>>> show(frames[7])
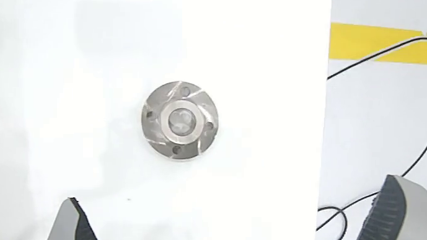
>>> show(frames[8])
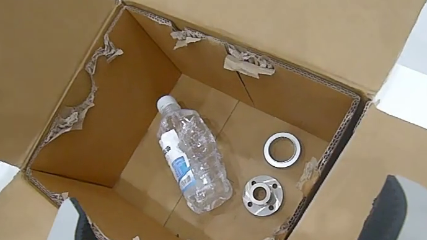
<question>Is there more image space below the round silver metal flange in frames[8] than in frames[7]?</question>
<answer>no</answer>
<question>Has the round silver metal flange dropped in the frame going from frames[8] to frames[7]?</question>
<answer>no</answer>
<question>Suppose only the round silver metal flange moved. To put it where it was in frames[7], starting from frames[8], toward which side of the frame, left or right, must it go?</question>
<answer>left</answer>
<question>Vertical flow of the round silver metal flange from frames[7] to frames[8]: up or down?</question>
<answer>down</answer>
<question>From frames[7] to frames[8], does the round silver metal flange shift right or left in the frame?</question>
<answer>right</answer>
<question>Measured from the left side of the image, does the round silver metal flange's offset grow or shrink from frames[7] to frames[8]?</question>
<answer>grow</answer>
